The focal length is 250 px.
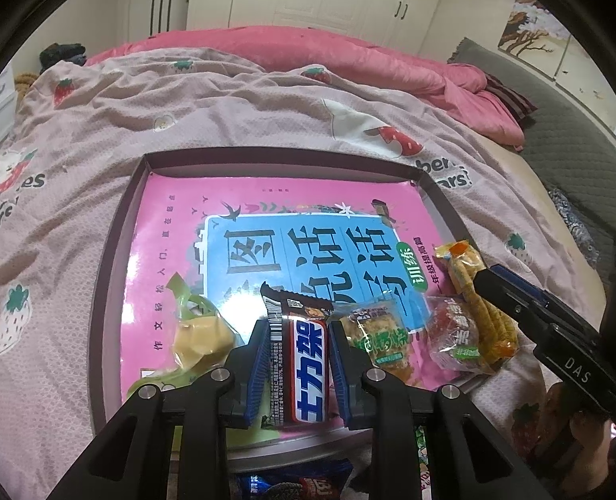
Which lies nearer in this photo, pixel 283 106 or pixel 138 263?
pixel 138 263

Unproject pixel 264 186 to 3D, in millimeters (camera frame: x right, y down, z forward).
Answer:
(-39, -58, 217)

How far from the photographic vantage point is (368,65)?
53.3 centimetres

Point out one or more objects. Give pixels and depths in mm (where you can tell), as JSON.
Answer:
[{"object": "strawberry-print sheet", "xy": [86, 123]}, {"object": "green wrapper", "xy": [198, 338], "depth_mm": 104}, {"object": "shallow dark-rimmed tray", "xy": [266, 157], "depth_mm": 217}, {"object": "red-filled pack", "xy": [454, 334], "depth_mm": 136}, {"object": "pink quilt", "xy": [346, 51]}, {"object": "chocolate bar", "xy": [306, 370], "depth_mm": 99}]

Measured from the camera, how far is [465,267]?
158 mm

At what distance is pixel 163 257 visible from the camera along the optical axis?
153 mm

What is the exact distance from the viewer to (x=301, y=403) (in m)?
0.09

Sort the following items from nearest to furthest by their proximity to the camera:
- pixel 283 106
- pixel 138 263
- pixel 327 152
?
pixel 138 263, pixel 327 152, pixel 283 106

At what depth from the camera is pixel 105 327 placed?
0.10 metres

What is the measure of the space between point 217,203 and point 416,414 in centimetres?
19.5

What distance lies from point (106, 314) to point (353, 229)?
198 mm

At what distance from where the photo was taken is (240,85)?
0.34m

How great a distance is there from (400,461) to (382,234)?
0.20 meters

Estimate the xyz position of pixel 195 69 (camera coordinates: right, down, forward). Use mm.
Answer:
(-200, -336, 326)

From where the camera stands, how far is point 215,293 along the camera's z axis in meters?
0.15

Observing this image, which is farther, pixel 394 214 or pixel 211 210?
pixel 394 214

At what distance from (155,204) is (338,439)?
212 millimetres

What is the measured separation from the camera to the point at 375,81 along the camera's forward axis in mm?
569
